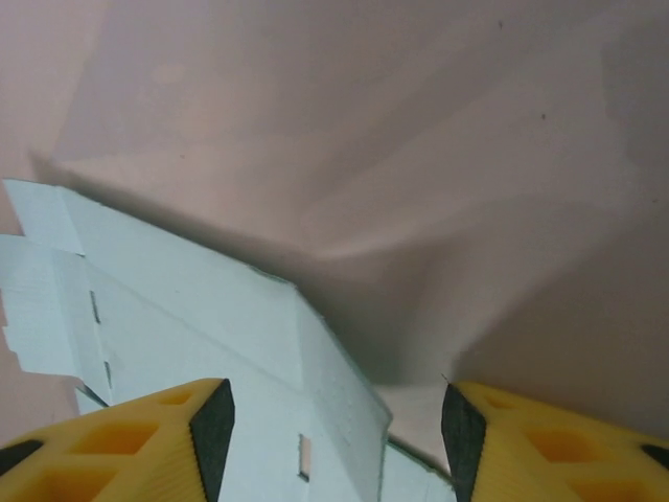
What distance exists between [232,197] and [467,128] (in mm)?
71

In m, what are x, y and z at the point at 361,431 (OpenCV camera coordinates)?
(0.008, 0.049, 0.112)

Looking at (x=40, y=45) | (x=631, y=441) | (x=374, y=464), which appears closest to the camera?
(x=631, y=441)

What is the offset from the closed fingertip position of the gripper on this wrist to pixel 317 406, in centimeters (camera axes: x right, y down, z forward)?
(-0.6, 1.3, 2.9)

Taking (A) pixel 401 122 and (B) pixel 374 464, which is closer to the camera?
(A) pixel 401 122

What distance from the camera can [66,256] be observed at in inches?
8.75

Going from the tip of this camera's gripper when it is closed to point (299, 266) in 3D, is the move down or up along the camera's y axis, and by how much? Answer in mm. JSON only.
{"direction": "up", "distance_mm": 30}

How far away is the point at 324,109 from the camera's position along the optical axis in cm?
9.2

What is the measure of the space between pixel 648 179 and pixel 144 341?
0.194m

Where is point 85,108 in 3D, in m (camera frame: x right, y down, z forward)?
(-0.098, -0.056, 0.160)

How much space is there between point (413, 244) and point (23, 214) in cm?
21.5

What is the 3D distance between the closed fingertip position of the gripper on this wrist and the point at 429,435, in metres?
0.026

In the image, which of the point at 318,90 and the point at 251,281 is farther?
the point at 251,281

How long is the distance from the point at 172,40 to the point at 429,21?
79 mm

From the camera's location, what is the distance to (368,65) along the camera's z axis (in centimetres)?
8.3

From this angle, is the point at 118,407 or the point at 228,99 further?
the point at 228,99

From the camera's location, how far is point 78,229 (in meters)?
0.195

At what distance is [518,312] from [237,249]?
0.268 ft

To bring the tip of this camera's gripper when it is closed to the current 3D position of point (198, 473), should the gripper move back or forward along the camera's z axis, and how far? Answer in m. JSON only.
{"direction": "back", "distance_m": 0.021}

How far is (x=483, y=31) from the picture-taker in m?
0.068

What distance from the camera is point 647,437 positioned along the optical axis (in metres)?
0.065

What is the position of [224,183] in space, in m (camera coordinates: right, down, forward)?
(-0.032, -0.020, 0.121)

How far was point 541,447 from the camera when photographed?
0.231ft

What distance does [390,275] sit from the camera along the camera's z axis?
0.094m

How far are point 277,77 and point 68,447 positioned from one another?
0.275 feet

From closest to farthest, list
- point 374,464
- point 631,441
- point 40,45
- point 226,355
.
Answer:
point 631,441 → point 374,464 → point 226,355 → point 40,45

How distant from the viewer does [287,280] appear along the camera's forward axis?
0.381ft
